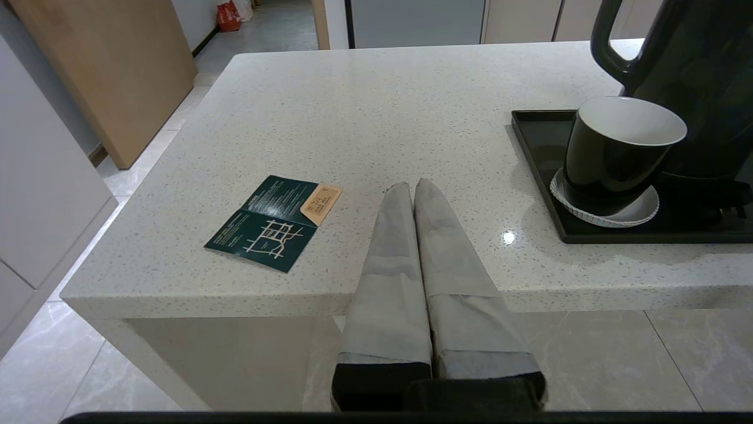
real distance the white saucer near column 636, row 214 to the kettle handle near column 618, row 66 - 16.9 centimeters
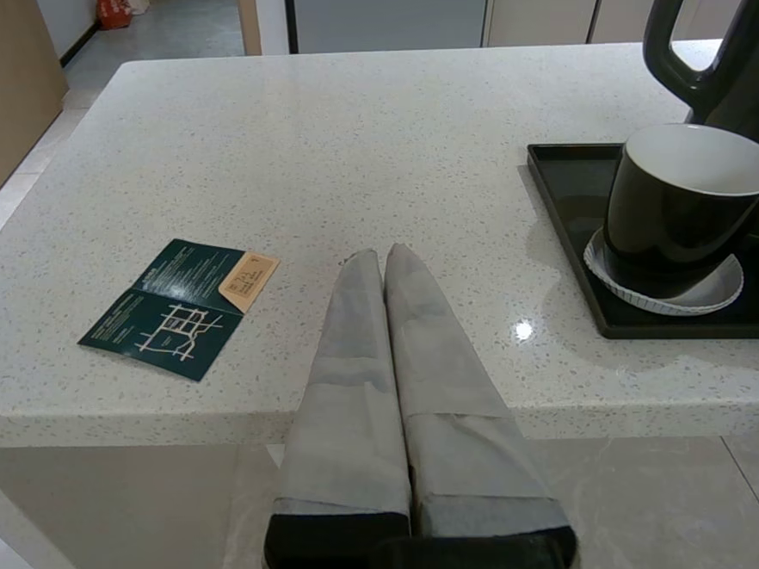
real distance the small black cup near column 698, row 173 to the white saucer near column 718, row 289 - 8.6 centimeters
